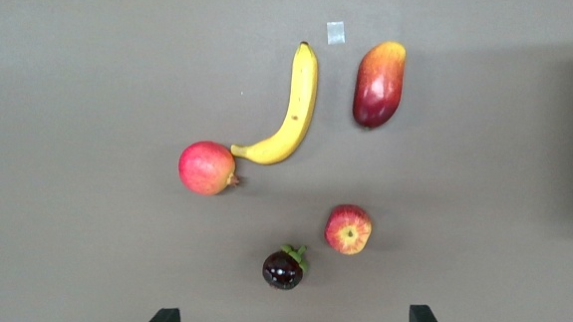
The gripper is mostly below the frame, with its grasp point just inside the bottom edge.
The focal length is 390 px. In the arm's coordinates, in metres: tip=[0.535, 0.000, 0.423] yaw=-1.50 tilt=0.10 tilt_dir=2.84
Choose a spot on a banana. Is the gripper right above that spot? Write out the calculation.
Banana: pixel (273, 150)
Where the gripper would land: (325, 159)
Offset right in the picture ≈ -0.072 m
Offset up in the picture ≈ 0.020 m
Picture right, in the arm's axes = (cos(yaw), sin(yaw)) = (cos(-1.50), sin(-1.50)) = (0.071, -0.997)
Picture up, in the arm's axes = (-sin(yaw), cos(yaw)) = (0.997, 0.071)
Move = offset right × picture right + offset up × picture up = -0.072 × (0.071, -0.997) + 0.020 × (0.997, 0.071) = (0.015, 0.073) m
Goal = tip + move = (0.535, 0.000) + (0.015, 0.073) = (0.550, 0.073) m
Length of the move = √(0.015² + 0.073²) = 0.075 m
Lined up (within 0.02 m)? 0.075 ≥ 0.02, so no
